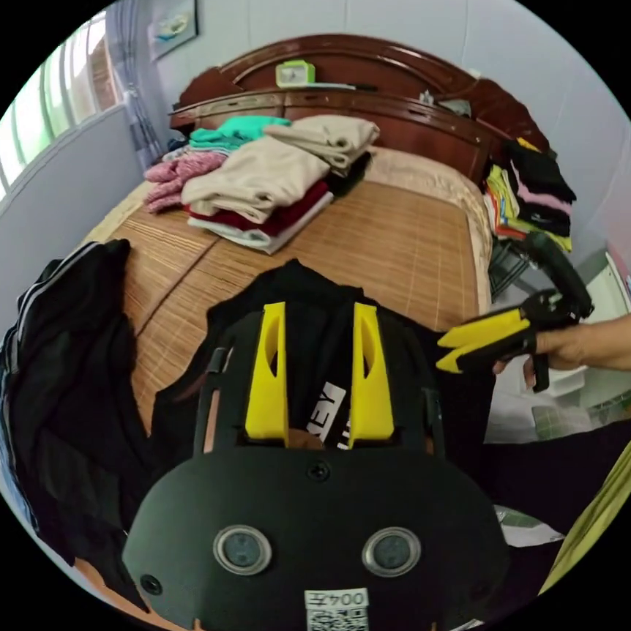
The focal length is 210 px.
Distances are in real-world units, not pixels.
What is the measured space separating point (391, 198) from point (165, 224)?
0.837 metres

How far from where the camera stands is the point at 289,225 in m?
0.488

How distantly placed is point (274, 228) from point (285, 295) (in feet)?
0.539

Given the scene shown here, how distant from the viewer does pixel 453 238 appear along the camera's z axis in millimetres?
541

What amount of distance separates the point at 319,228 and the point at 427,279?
0.326 m

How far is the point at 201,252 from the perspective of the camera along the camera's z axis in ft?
1.670

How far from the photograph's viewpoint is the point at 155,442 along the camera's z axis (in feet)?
0.886

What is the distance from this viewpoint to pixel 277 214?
1.390 feet

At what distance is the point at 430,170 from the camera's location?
65.9cm

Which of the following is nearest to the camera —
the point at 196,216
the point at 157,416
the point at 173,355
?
the point at 157,416

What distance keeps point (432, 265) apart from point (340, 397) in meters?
0.408

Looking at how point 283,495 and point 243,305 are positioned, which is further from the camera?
point 243,305

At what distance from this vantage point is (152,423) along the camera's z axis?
0.290 m

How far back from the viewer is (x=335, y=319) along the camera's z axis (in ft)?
1.251

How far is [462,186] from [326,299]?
0.811m

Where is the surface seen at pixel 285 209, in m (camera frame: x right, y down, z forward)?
(-0.069, -0.246, 0.442)

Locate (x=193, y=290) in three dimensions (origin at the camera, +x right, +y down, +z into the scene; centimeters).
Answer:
(-30.0, -6.1, 45.6)

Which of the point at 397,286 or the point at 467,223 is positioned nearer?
the point at 397,286

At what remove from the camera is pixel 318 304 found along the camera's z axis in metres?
0.395

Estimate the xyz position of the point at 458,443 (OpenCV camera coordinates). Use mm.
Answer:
(266, 241, 286)

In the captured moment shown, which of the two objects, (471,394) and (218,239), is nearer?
(471,394)

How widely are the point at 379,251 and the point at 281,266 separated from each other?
0.845ft

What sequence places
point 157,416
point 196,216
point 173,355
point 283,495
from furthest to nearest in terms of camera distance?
point 196,216, point 173,355, point 157,416, point 283,495
